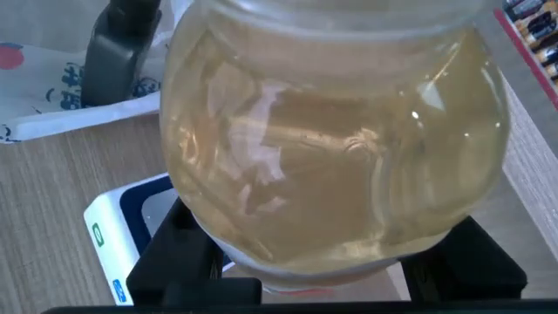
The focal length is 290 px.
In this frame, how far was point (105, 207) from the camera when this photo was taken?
7.98 inches

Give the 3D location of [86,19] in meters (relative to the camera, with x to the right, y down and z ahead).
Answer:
(-0.206, -0.147, 0.303)

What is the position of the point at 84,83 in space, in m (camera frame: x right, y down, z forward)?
(-0.168, -0.063, 0.244)

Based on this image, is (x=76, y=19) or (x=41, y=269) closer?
(x=41, y=269)

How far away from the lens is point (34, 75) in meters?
0.249

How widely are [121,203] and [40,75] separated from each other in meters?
0.152

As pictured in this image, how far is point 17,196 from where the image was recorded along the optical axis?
0.215 metres

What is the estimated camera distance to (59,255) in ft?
0.709

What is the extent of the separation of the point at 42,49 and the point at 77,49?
0.029 metres

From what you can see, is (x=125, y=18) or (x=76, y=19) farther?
(x=76, y=19)

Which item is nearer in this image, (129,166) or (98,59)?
(98,59)

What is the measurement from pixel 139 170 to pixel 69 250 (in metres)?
0.087

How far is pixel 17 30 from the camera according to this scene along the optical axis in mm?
253

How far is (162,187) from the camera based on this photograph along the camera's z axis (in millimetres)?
225

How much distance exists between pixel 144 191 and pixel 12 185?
0.101 meters

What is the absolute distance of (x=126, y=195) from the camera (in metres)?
0.210

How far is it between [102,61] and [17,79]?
0.087m

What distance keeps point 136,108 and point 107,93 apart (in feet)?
0.156

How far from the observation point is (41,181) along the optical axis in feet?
0.746

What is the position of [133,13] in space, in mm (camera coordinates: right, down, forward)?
(-103, -103, 202)

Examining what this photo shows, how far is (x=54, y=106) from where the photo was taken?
251mm
